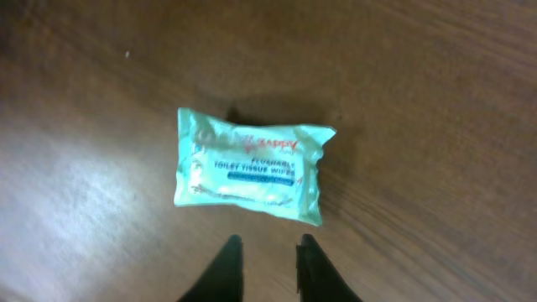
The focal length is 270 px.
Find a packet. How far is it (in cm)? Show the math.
Pixel: (247, 168)
Endpoints: (179, 156), (316, 175)
Size in the image = √((316 - 179)² + (175 - 156)²) = 138 px
Real size ≈ 11.1 cm
Depth = focal length · real size / size in the image = 270 · 11.1 / 138 = 21.7 cm
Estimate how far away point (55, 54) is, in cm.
30.7
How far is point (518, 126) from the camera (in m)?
0.192
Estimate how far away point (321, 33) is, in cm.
23.1
